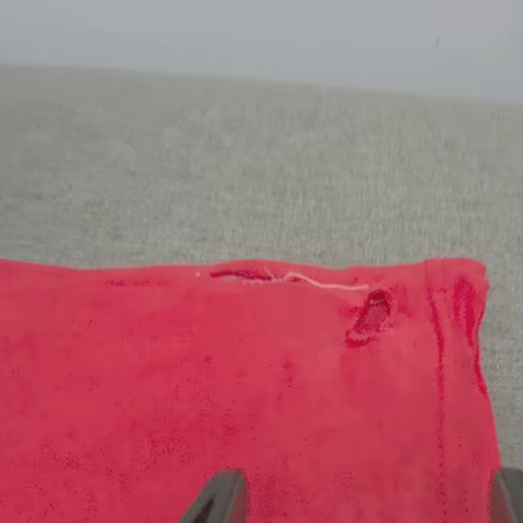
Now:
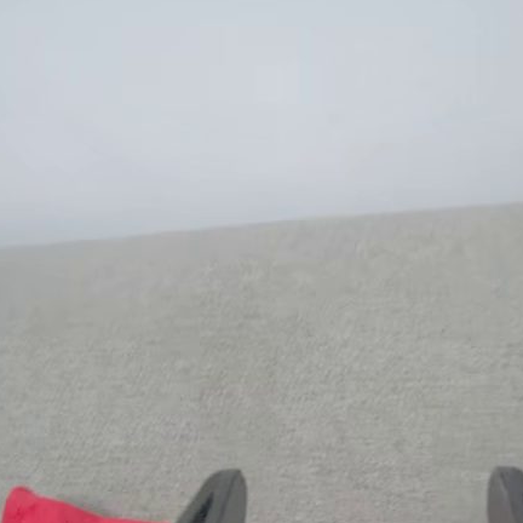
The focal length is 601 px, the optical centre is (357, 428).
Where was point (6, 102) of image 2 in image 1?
out of view
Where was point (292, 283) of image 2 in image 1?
[102, 154]
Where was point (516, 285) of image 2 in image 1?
[426, 201]
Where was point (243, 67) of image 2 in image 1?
out of view
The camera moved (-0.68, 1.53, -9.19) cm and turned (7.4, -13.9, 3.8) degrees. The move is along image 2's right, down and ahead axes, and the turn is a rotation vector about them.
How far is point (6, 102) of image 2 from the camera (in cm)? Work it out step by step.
Match in image 1: out of view, so can't triangulate
Depth by eye: about 55.4 cm
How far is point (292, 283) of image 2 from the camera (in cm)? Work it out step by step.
Match in image 1: (102, 154)
Lens distortion: small
Without the rotation = (102, 154) rotated by (-7.4, 13.9, -3.8) degrees = (255, 269)
Disparity in x = 255 - 292 = -37 px
Pixels from centre = 255 - 357 = -102 px
Depth = (focal length * move right - pixels from centre * move ahead) / disparity = (601 * (-0.68) - (-102) * (-9.19)) / (-37) = (-408.68 - 937.38) / (-37) = -1346.06 / (-37) = 36.4 cm
